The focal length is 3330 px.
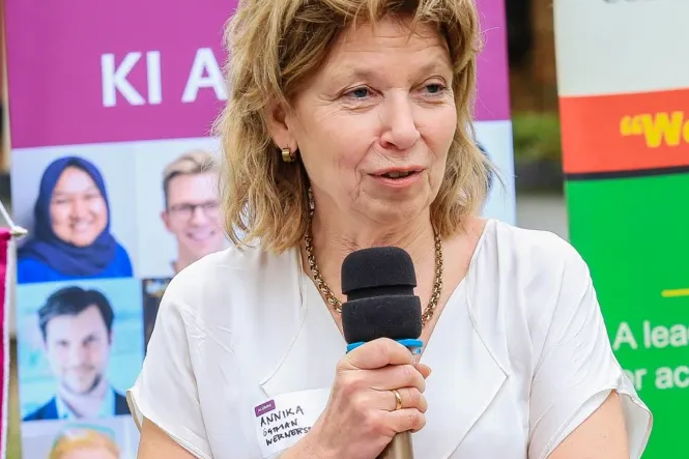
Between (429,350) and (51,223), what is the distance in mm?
3525

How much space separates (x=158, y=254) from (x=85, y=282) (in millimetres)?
179

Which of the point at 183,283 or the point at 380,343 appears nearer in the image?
the point at 380,343

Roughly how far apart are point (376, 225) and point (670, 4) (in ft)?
11.2

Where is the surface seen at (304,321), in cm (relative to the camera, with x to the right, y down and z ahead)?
(-5, 12, 429)

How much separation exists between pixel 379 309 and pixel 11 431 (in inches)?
155

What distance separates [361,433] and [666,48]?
4.02 m

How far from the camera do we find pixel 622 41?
24.9 feet

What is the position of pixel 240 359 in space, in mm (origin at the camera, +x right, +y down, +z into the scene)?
(-132, 165, 4231)

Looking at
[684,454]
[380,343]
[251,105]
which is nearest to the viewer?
[380,343]

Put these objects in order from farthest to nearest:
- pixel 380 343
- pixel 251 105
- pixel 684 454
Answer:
pixel 684 454 → pixel 251 105 → pixel 380 343

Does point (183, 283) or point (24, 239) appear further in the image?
point (24, 239)

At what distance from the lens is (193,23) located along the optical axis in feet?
25.4

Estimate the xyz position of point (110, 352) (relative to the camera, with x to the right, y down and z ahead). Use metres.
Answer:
(-0.54, 0.28, 7.62)

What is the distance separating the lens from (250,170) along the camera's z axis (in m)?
4.47

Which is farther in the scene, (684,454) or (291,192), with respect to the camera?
(684,454)

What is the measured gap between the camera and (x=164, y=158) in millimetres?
7691

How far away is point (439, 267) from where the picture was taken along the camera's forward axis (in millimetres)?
4346

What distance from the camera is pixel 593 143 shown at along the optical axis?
7.60 metres

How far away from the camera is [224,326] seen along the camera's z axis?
4310mm

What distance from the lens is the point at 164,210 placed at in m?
7.67

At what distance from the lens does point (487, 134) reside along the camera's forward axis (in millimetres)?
7591

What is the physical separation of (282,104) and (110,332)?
3.37 metres
